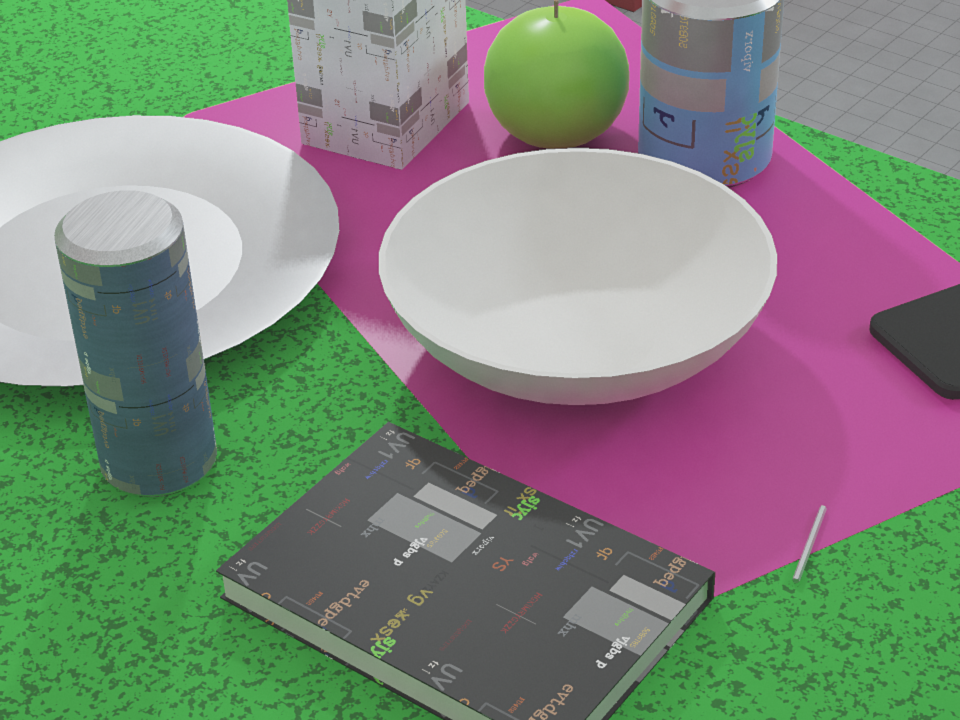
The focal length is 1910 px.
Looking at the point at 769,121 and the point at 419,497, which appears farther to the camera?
the point at 769,121

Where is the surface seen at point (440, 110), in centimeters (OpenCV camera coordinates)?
(-2.2, -14.2, 108.4)

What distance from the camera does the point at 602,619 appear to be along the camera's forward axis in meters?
0.765

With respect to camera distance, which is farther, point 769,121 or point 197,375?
point 769,121

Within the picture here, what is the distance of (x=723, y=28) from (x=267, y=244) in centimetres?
25.9

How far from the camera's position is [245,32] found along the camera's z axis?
1.193m

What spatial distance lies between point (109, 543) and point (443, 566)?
152mm

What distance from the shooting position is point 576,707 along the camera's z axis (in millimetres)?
728

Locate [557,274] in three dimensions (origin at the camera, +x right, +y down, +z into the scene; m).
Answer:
(0.039, -0.043, 0.970)

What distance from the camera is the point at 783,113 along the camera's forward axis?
248.8 cm

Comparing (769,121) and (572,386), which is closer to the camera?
(572,386)

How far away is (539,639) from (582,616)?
2.1 centimetres

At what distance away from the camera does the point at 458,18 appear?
3.522ft

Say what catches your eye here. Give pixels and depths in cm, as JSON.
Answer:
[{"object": "can", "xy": [138, 341], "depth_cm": 79.6}, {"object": "book", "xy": [466, 587], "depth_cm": 78.1}]

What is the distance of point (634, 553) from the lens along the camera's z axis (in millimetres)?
794

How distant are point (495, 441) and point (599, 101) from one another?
24.4 centimetres

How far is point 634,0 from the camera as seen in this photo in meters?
2.699

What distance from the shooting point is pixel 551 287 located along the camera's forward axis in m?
0.963
